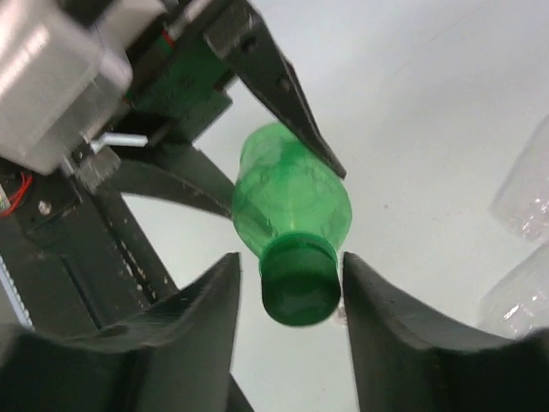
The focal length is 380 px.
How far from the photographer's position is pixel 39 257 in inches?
17.61

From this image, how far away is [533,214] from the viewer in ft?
1.36

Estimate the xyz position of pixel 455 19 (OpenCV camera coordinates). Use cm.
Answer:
(24.9, -25.7, 51.7)

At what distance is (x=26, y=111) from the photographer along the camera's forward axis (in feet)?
0.33

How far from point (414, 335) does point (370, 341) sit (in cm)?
2.8

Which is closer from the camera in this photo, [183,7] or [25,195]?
[183,7]

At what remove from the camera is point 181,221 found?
17.87 inches

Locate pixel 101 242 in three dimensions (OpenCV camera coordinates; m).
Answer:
(-0.201, 0.042, 0.450)

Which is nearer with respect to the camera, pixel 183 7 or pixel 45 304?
pixel 183 7

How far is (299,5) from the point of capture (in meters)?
0.55

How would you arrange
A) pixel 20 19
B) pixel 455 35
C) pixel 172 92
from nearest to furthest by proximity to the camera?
1. pixel 20 19
2. pixel 172 92
3. pixel 455 35

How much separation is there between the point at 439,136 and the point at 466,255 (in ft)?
0.49

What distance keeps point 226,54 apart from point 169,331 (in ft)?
0.35

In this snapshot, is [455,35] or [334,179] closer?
[334,179]

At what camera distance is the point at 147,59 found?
5.89 inches

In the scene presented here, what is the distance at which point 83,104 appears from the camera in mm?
104

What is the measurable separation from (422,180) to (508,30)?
259mm

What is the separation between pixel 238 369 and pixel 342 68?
39.1 centimetres

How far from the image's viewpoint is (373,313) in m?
0.09

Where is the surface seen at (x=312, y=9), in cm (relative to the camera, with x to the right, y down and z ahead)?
(5.5, -27.8, 54.2)

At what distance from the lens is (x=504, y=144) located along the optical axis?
1.472 ft

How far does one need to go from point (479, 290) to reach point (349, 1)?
1.393ft

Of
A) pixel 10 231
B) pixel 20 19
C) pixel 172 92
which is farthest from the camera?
pixel 10 231
